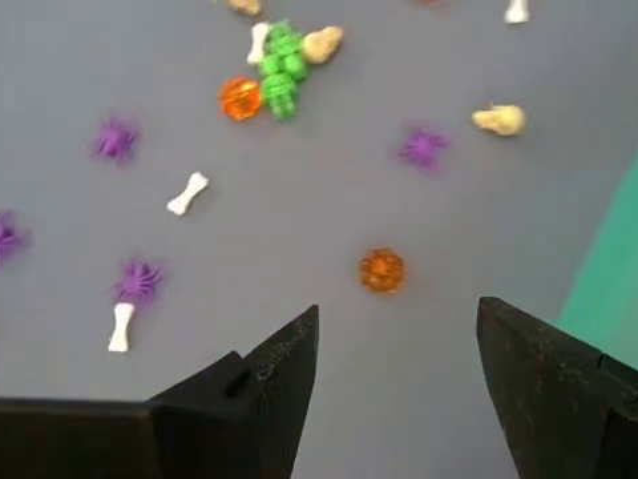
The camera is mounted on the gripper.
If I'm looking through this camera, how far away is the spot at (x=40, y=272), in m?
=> 0.248 m
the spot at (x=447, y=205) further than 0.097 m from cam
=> Yes
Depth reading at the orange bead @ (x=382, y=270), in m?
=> 0.217 m
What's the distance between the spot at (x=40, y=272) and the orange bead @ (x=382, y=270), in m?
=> 0.189 m
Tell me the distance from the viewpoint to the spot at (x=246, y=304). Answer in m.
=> 0.230 m
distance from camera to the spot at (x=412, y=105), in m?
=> 0.240 m
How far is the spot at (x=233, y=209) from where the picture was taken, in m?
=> 0.241 m
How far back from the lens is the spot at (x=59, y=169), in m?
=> 0.259 m
